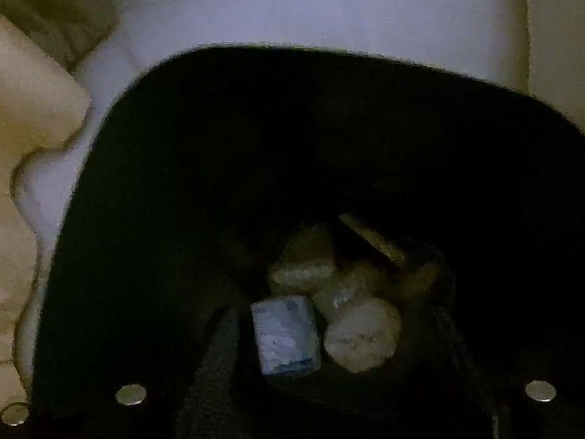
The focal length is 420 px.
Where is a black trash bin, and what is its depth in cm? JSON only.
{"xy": [576, 185], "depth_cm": 13.8}
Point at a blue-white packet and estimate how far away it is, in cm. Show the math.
Location: (287, 336)
Endpoints: (281, 296), (293, 375)
Apparent size = √((293 − 281)² + (375 − 296)²) = 80 px
Real size ≈ 7.4 cm
Depth = focal length × real size ÷ apparent size = 420 × 7.4 ÷ 80 = 38.9 cm
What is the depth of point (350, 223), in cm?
36.9
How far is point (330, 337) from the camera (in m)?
0.371
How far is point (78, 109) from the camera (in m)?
0.469
